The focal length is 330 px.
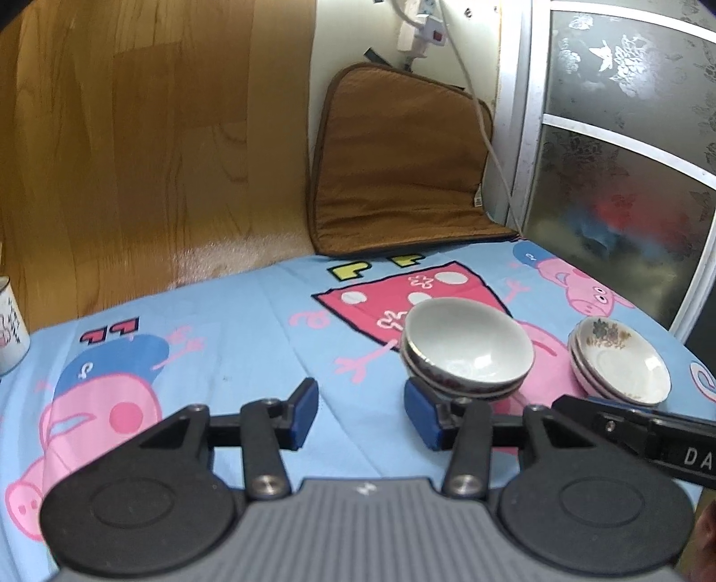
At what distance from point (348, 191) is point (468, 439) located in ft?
1.54

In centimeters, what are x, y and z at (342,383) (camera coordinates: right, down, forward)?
(-1.8, 5.9, 25.0)

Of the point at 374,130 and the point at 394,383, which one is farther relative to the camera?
the point at 374,130

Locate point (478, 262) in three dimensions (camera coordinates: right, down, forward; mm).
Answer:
(159, -64, 451)

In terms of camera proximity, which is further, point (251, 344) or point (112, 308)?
point (112, 308)

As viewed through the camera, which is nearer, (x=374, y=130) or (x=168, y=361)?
(x=168, y=361)

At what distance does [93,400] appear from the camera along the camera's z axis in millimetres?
201

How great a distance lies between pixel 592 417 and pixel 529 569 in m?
0.12

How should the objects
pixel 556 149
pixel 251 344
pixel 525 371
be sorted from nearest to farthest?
pixel 525 371 → pixel 251 344 → pixel 556 149

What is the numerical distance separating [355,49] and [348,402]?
477 mm

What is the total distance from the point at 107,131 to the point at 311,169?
1.001ft

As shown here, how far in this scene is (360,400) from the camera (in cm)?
23.7

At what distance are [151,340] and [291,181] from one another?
29.9 centimetres

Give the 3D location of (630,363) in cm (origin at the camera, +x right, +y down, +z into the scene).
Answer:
(26.6, 5.6, 25.3)

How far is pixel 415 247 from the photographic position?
1.624 ft

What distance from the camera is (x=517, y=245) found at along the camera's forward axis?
52.2 cm

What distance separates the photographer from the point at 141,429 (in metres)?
0.19

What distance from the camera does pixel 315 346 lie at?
0.29m

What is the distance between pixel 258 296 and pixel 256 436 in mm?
301

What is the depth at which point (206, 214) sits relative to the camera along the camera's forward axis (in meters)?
0.41

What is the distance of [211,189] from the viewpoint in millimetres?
397

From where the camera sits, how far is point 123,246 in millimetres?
356

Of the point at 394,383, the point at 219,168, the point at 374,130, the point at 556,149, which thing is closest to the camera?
the point at 394,383
